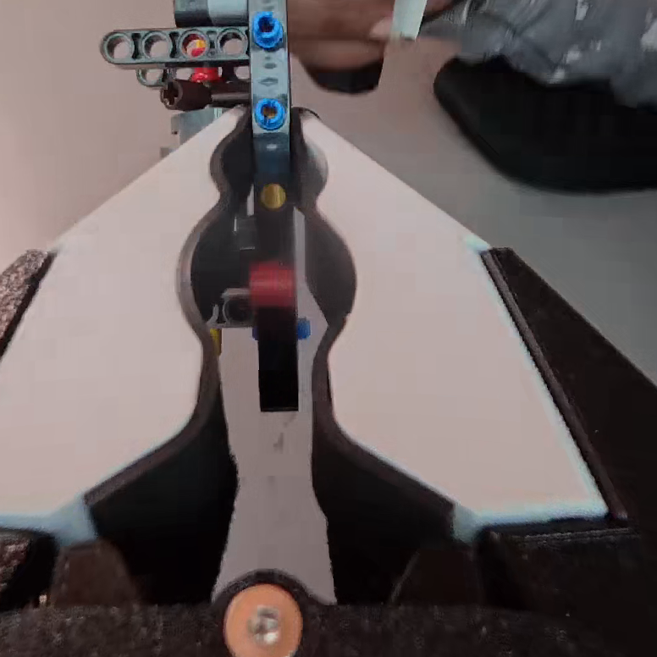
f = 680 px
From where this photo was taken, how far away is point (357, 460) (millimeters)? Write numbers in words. seventy-five millimetres
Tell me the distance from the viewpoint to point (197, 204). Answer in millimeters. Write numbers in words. one hundred one millimetres
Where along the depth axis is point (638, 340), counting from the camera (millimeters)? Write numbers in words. three hundred nine millimetres
